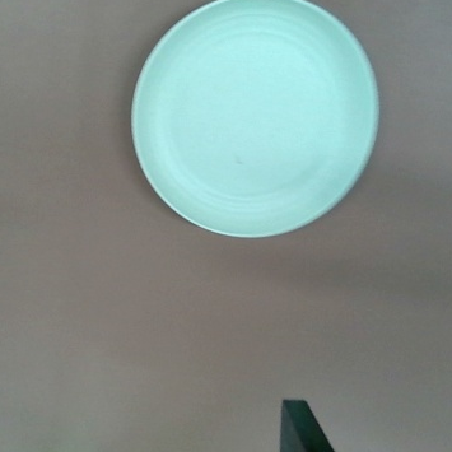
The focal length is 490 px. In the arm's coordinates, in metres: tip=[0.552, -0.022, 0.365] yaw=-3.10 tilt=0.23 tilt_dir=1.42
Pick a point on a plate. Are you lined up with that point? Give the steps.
Plate: pixel (254, 111)
Where the gripper would land: (174, 174)
Gap right in the picture: about 0.078 m
Gap up in the picture: about 0.060 m
Picture right, in the arm's axes = (cos(yaw), sin(yaw)) = (cos(-3.10), sin(-3.10)) = (-0.999, -0.042)
Picture up, in the arm's axes = (-sin(yaw), cos(yaw)) = (0.042, -0.999)
Move = gap right * picture right + gap up * picture up = 0.078 * (-0.999, -0.042) + 0.060 * (0.042, -0.999) = (-0.075, -0.063) m
Target = tip + move = (0.552, -0.022) + (-0.075, -0.063) = (0.477, -0.085) m
Length of the move = sqrt((-0.075)^2 + (-0.063)^2) = 0.098 m
Lined up (within 0.02 m)? 0.098 >= 0.02, so no
